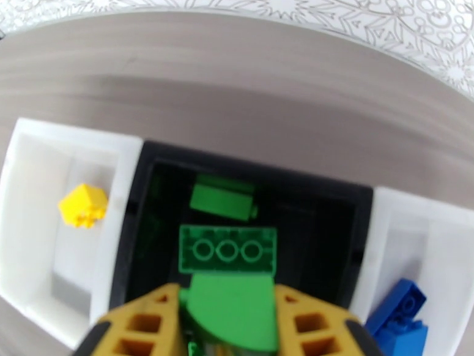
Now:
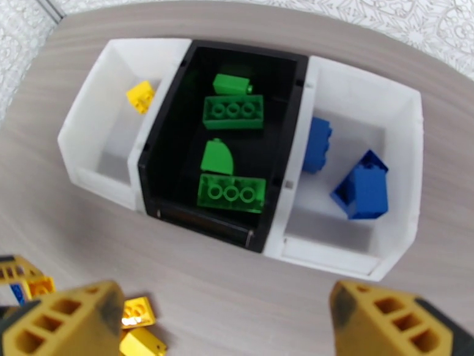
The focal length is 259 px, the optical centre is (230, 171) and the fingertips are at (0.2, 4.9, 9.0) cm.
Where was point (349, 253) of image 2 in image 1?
out of view
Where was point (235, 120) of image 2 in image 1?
[232, 271]
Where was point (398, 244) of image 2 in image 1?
out of view
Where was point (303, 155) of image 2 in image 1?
out of view
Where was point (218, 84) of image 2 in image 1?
[198, 207]
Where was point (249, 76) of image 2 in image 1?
[250, 192]
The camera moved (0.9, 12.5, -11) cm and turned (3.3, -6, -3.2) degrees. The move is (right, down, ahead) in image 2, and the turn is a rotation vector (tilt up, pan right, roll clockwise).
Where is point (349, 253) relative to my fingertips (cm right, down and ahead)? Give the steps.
Same point in image 1: out of view, so can't triangulate
Depth by eye ≈ 19.5 cm
Right of the camera ≈ 10.2 cm
Down from the camera ≈ 7.0 cm
From the fingertips = (right, down, depth) - fingertips = (10.2, 7.0, 19.5) - (0.2, 4.9, 9.0) = (10.0, 2.1, 10.5) cm
Between the fingers? no
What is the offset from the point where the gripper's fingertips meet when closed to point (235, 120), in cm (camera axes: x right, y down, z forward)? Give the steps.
Same point in image 1: (232, 271)
Lens distortion: small
Without the rotation = (232, 271) rotated by (-3.3, 6, 3.2) degrees = (253, 290)
Disparity in y = 290 - 120 = 170 px
Pixels from centre = 290 - 171 = 119 px
Depth = (focal length · move down - pixels from centre · move ahead) / disparity = (259 · 12.5 - 119 · (-11)) / 170 = (3237.5 - (-1309)) / 170 = 4546.5 / 170 = 26.7 cm
Right of the camera = (x - centre x) · depth / focal length = (235 - 230) · 26.7 / 259 = 0.5 cm
Down from the camera = (y - centre y) · depth / focal length = (120 - 171) · 26.7 / 259 = -5.3 cm
From the fingertips = (right, down, depth) - fingertips = (0.5, -5.3, 26.7) - (0.2, 4.9, 9.0) = (0.3, -10.2, 17.7) cm
Between the fingers? no
